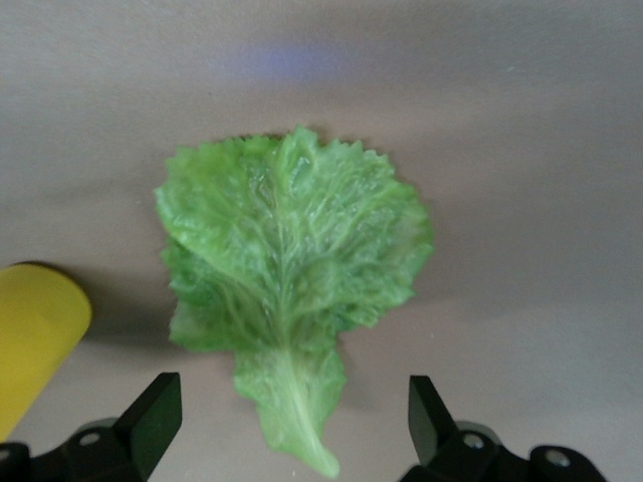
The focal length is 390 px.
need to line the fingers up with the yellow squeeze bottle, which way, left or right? left
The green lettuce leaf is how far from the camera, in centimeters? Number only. 16.1
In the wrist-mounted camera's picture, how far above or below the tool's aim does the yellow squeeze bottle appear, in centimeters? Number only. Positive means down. -3.1
